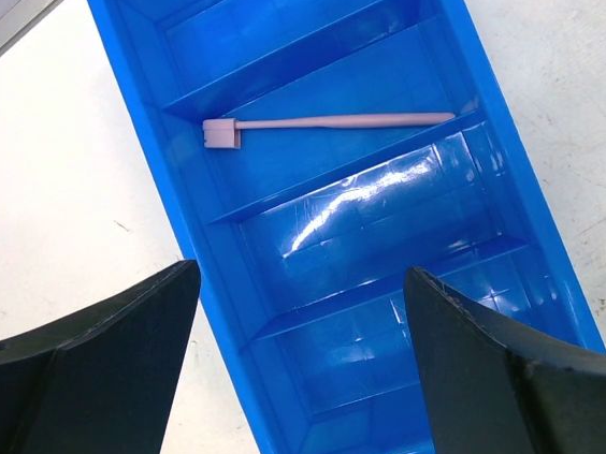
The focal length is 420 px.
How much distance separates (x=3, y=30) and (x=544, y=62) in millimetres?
447

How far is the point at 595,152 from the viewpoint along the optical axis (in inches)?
10.98

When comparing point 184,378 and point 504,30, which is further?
point 184,378

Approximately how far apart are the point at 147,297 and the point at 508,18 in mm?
303

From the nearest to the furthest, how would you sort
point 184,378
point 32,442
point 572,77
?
1. point 32,442
2. point 572,77
3. point 184,378

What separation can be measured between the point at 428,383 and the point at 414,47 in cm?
25.1

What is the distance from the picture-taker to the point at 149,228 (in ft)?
1.16

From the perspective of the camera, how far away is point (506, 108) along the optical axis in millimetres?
212

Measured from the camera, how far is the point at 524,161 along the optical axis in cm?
21.1

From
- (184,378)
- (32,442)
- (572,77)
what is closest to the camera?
(32,442)

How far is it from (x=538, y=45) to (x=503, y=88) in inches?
1.43

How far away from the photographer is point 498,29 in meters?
0.29

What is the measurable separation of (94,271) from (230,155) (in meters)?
0.16

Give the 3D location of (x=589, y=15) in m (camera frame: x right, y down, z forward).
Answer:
(0.193, -0.142, 0.275)

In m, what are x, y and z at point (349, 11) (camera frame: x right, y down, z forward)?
(0.034, -0.158, 0.306)

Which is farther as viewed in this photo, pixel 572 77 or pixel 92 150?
pixel 92 150

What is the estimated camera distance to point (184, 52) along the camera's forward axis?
33.3cm

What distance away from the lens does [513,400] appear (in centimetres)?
6.6

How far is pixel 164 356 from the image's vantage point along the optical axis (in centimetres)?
12.0

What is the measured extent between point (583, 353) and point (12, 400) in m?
0.09

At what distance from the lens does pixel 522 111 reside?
0.29 m

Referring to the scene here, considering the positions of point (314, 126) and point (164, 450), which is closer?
point (314, 126)

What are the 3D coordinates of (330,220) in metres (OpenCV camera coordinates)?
(0.020, -0.005, 0.315)
